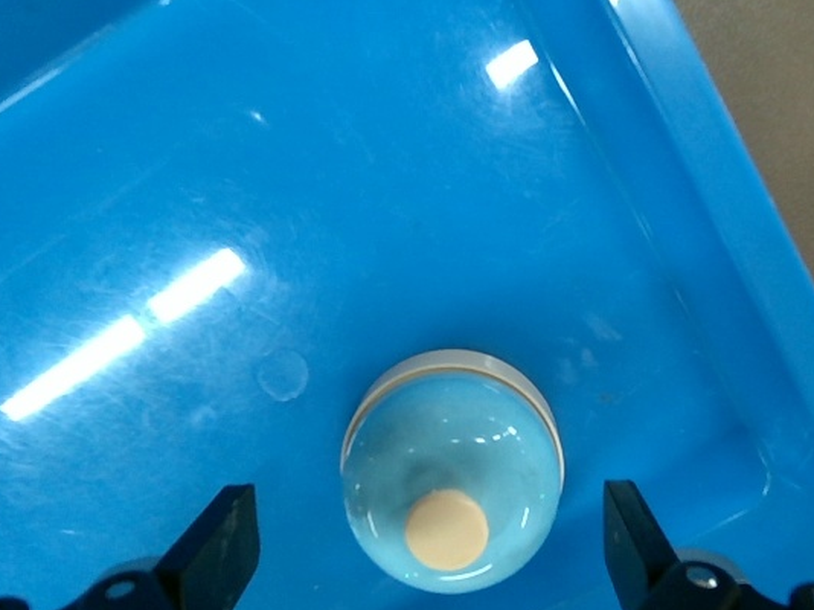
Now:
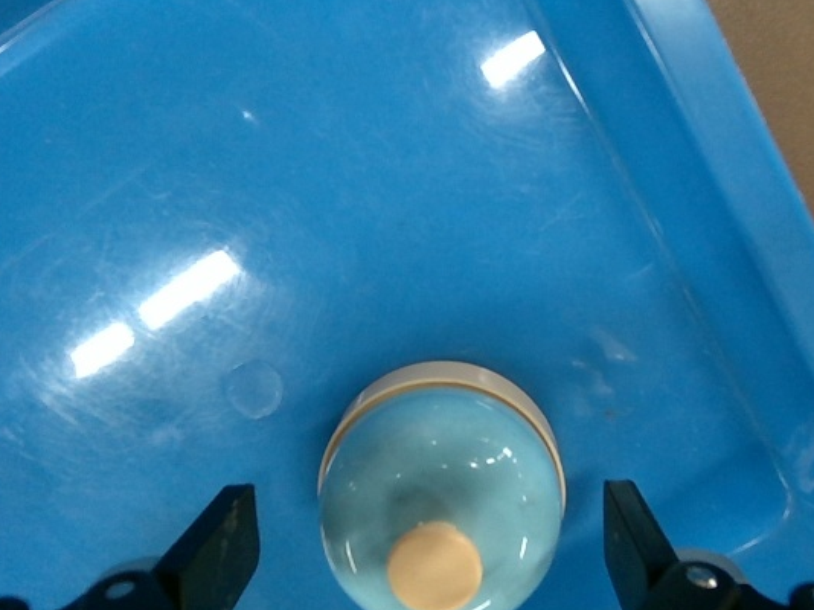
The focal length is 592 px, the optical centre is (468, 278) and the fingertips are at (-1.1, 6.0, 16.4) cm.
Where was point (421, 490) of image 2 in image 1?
[434, 462]
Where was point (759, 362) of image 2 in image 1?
[740, 351]
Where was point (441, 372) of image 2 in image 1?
[451, 359]
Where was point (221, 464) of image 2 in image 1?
[252, 442]
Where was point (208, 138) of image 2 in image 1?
[241, 145]
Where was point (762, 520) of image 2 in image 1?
[745, 495]
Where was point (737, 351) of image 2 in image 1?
[720, 341]
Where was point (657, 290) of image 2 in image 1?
[649, 285]
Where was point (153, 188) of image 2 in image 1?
[192, 192]
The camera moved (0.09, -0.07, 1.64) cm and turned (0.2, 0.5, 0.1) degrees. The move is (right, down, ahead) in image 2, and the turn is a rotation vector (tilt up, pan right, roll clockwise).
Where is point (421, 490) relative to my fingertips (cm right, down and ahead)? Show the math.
Same point in image 1: (434, 462)
Lens distortion: small
Without the rotation = (434, 462) rotated by (-0.2, -0.5, -0.1) degrees = (429, 464)
Disparity in y = 464 - 490 = -26 px
Pixels from centre = 464 - 278 = 186 px
Depth = (focal length * move down - pixels from centre * move ahead) / disparity = (592 * (-0.07) - 186 * 1.64) / (-26) = (-41.44 - 305.04) / (-26) = -346.48 / (-26) = 13.3 cm
Right of the camera = (x - centre x) * depth / focal length = (421 - 468) * 13.3 / 592 = -1.1 cm
Down from the camera = (y - centre y) * depth / focal length = (490 - 278) * 13.3 / 592 = 4.8 cm
Offset = (right, down, depth) - fingertips = (-1.1, 4.8, 13.3) - (-1.1, 6.0, 16.4) = (0.0, -1.2, -3.1) cm
Between the fingers? maybe
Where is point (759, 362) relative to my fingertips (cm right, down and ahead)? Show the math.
Same point in image 1: (740, 351)
Lens distortion: small
Without the rotation = (740, 351) rotated by (-0.2, -0.5, -0.1) degrees = (734, 352)
Disparity in x = 734 - 759 = -25 px
Pixels from centre = 734 - 468 = 266 px
Depth = (focal length * move right - pixels from centre * move ahead) / disparity = (592 * 0.09 - 266 * 1.64) / (-25) = (53.28 - 436.24) / (-25) = -382.96 / (-25) = 15.3 cm
Right of the camera = (x - centre x) * depth / focal length = (759 - 468) * 15.3 / 592 = 7.5 cm
Down from the camera = (y - centre y) * depth / focal length = (362 - 278) * 15.3 / 592 = 2.2 cm
Offset = (right, down, depth) - fingertips = (7.5, 2.2, 15.3) - (-1.1, 6.0, 16.4) = (8.6, -3.8, -1.1) cm
Between the fingers? no
